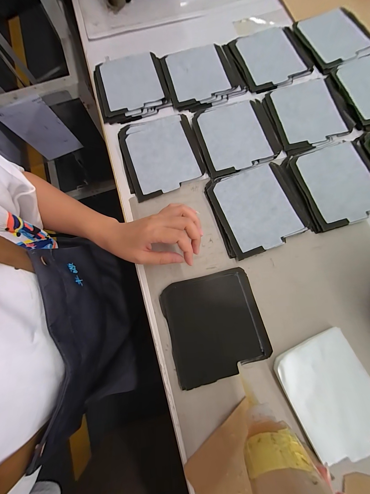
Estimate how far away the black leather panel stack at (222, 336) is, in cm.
28.1
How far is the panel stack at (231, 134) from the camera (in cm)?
35.4
